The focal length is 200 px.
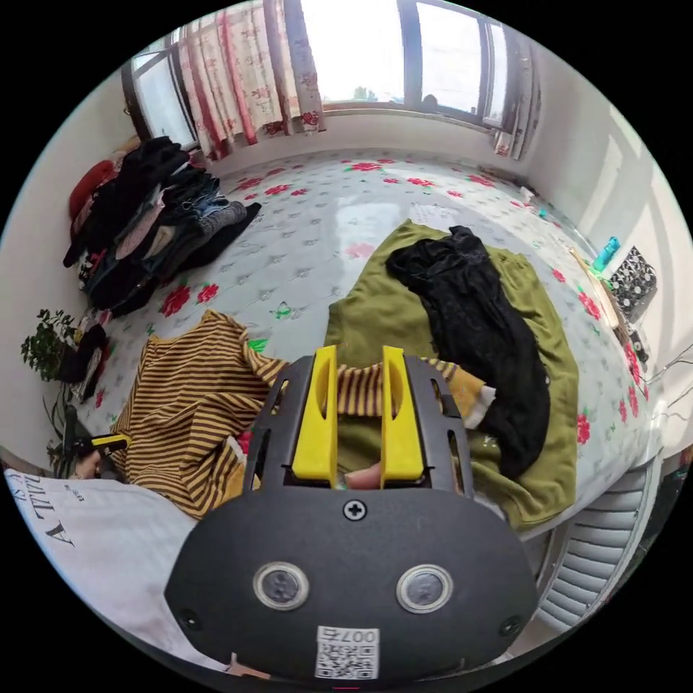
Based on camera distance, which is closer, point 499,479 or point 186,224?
point 499,479

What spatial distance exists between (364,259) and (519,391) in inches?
21.16

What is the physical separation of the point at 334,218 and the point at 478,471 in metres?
0.91

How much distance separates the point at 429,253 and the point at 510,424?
47.6cm

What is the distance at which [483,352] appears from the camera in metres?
0.37

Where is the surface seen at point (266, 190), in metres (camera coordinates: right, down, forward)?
(-0.504, -0.993, 0.965)

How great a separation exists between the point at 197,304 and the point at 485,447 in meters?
0.89

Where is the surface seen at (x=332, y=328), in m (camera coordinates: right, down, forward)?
(-0.034, -0.052, 0.457)

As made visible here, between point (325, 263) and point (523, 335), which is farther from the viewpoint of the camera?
point (325, 263)

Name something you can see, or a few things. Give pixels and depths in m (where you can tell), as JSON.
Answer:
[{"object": "green garment", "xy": [382, 317], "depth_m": 0.443}, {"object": "plant", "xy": [47, 346]}, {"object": "black garment", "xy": [476, 325], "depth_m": 0.402}, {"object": "bed", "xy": [405, 209], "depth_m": 0.725}]

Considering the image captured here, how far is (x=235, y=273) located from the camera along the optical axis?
61.6cm

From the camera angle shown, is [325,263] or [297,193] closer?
[325,263]

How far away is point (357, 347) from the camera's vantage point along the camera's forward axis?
42.3 cm

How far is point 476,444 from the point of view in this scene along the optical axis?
1.048 ft

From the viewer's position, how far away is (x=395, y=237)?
61.1cm

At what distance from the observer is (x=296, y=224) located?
71.4 cm

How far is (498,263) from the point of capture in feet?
1.74

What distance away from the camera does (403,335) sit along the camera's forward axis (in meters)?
0.43
